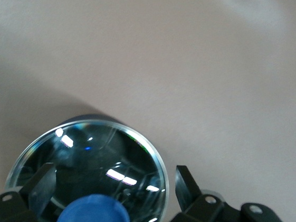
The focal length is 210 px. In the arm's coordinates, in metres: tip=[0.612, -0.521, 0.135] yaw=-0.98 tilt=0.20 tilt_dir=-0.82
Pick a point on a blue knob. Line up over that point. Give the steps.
Blue knob: pixel (92, 211)
Spot straight below the gripper: (108, 152)
Gap right in the picture ≈ -0.019 m
Gap up in the picture ≈ -0.025 m
Picture right, in the arm's axes = (cos(yaw), sin(yaw)) = (cos(-0.98), sin(-0.98)) = (0.557, -0.830)
Picture up, in the arm's axes = (-sin(yaw), cos(yaw)) = (0.830, 0.557)
Move = gap right * picture right + gap up * picture up = -0.019 * (0.557, -0.830) + (-0.025) * (0.830, 0.557) = (-0.031, 0.002) m
Goal = tip + move = (0.612, -0.521) + (-0.031, 0.002) = (0.581, -0.519) m
Distance to move = sqrt((-0.031)^2 + 0.002^2) = 0.031 m
Lined up to begin with (within 0.02 m)? 0.031 >= 0.02, so no
